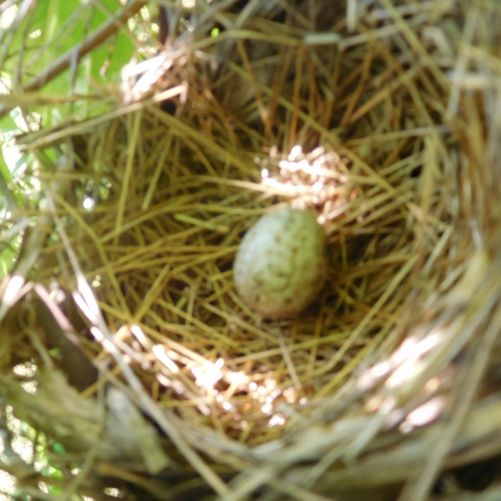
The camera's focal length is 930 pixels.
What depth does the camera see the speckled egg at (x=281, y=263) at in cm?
about 20 cm
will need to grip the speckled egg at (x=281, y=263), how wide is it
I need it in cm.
about 2 cm
